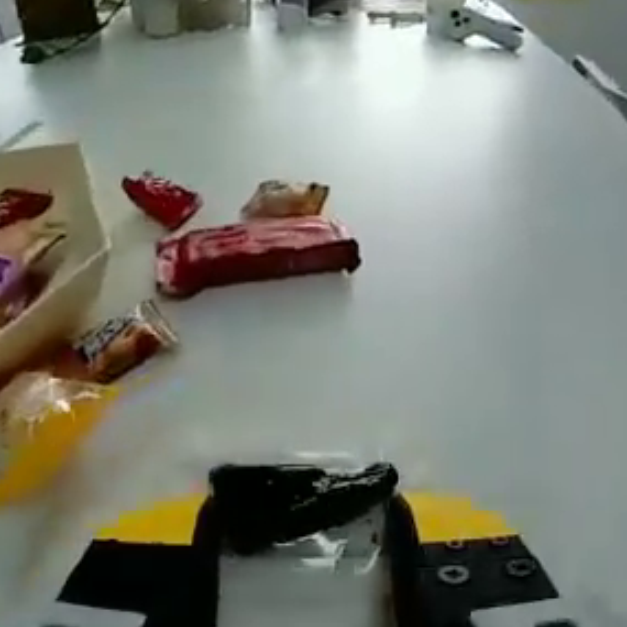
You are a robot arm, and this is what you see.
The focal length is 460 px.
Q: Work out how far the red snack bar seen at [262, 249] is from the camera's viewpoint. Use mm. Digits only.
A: 189
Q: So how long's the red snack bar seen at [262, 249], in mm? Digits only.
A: 82
